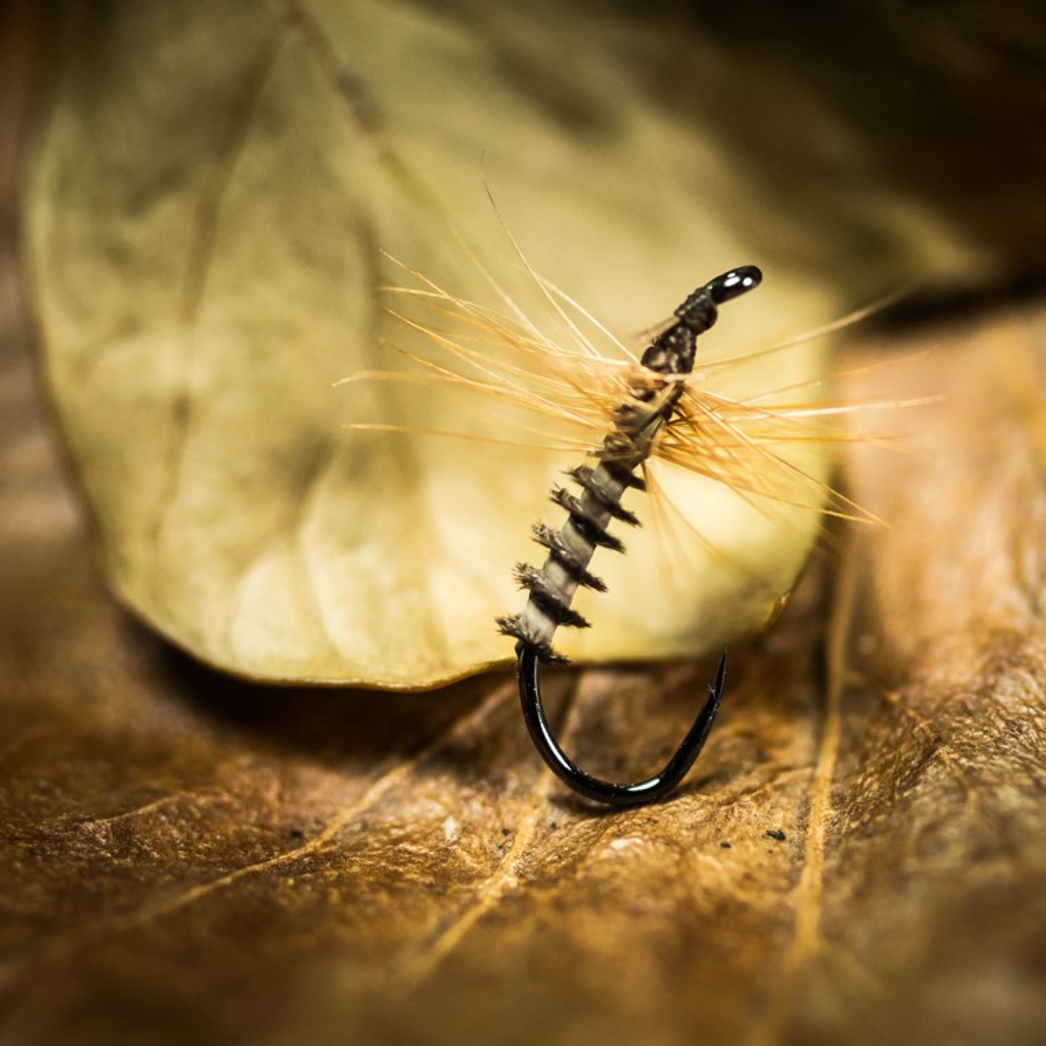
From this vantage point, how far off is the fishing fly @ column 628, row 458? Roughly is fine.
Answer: Its depth is about 4 cm.
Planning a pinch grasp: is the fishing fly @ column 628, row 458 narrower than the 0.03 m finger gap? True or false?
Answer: True
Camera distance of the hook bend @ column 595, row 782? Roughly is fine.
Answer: I'd say 4 cm.
